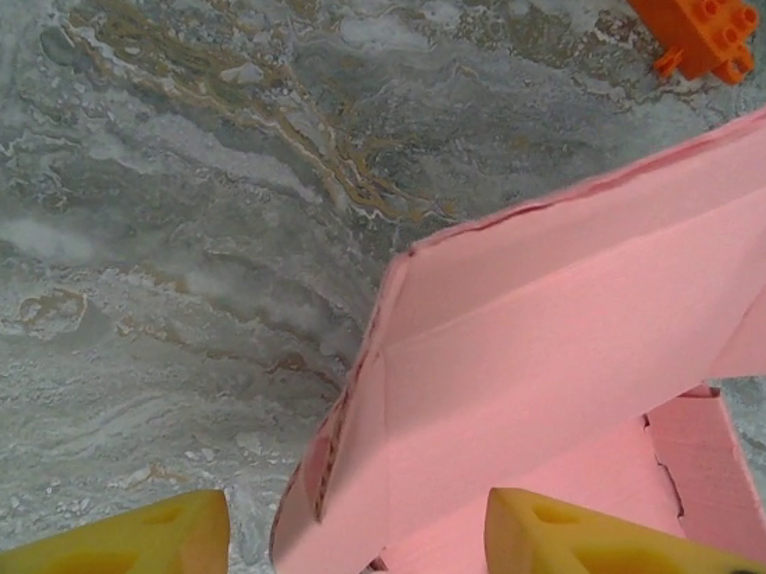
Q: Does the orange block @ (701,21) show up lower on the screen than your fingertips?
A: No
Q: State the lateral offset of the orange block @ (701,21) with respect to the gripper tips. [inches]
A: Right 6.3 inches
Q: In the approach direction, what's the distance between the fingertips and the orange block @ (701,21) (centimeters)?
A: ~21.8 centimeters
